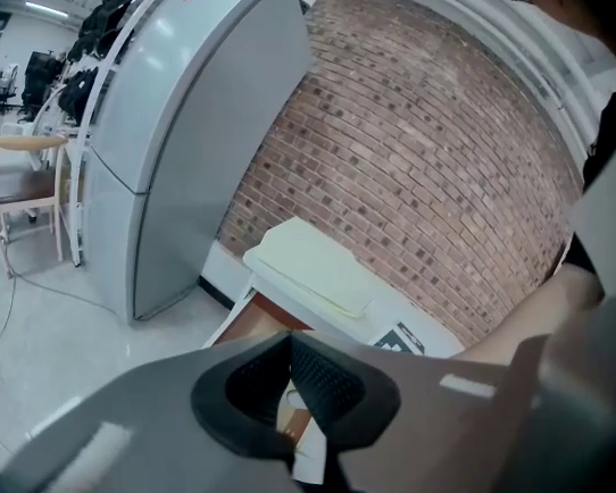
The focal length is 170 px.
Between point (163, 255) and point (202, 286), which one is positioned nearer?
point (163, 255)

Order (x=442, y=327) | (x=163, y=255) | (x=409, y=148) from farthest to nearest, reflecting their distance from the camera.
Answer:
(x=442, y=327) → (x=409, y=148) → (x=163, y=255)

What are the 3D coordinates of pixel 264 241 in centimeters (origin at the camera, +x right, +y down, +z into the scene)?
(-8.4, -1.0, 32.2)

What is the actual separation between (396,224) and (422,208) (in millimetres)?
163

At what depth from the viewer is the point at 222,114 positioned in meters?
0.437

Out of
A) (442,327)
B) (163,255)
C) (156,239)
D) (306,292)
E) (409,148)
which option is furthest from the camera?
(442,327)

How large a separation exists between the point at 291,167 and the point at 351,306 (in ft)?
2.481

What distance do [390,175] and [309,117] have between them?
50.5 cm

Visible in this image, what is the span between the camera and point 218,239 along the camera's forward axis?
3.277ft

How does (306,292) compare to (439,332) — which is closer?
(306,292)

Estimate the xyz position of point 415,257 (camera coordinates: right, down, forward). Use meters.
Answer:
(0.581, 0.057, 0.855)

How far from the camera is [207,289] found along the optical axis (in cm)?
103.9

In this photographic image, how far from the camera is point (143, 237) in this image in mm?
430

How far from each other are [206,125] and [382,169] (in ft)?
2.548

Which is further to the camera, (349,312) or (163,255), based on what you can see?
(163,255)

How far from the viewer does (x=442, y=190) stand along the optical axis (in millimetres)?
757

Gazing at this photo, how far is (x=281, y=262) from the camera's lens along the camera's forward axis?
12.87 inches

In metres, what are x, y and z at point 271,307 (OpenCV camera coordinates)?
(-0.111, 0.187, 0.496)

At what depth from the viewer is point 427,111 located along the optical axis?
2.199 feet

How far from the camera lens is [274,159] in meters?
0.843

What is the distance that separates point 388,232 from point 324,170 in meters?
0.450

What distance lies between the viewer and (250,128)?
622mm

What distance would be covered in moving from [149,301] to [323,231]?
38.11 inches
